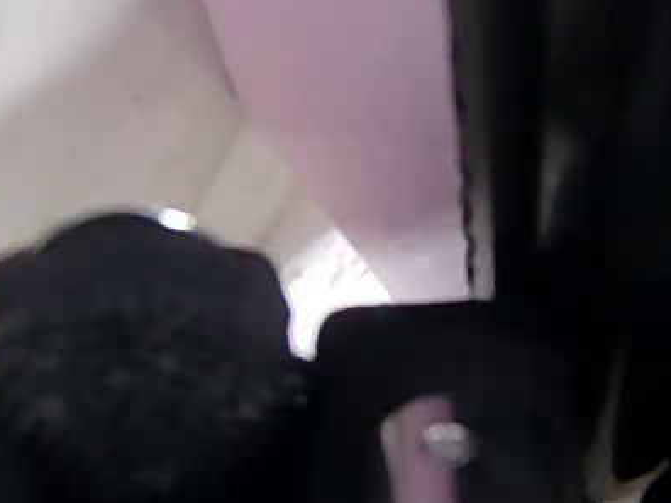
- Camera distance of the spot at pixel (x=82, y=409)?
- Approx. 7.7 centimetres
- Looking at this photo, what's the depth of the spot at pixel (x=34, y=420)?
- Approx. 7.8 centimetres
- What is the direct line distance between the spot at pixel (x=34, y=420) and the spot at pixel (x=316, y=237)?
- Approx. 9.1 centimetres
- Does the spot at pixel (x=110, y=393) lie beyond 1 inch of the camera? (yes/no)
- Yes
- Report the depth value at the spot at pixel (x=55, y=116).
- Approx. 11.7 centimetres
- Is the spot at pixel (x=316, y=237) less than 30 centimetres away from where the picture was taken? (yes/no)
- Yes
